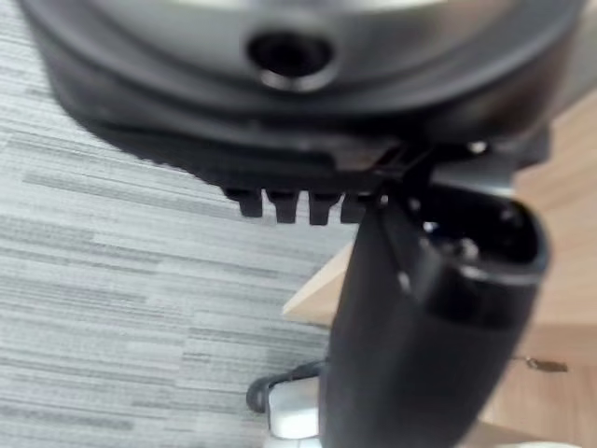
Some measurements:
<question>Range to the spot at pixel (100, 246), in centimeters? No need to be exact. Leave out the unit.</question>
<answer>54</answer>
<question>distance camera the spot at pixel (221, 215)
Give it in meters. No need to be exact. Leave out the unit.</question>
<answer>0.62</answer>
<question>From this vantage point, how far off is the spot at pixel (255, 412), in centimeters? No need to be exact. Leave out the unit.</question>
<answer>50</answer>
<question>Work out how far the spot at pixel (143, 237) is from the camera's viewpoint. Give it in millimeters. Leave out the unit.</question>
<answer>566</answer>
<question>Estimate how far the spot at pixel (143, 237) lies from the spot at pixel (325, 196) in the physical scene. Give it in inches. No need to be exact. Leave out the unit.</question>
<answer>23</answer>
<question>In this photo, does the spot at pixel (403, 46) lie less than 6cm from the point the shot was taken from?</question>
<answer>yes</answer>
